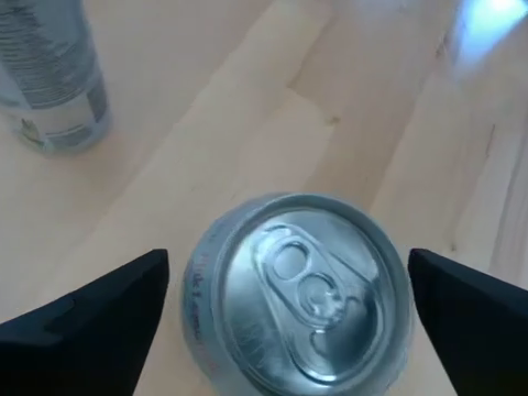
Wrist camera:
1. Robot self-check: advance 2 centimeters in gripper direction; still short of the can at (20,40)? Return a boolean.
True
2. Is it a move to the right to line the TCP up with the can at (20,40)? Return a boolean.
False
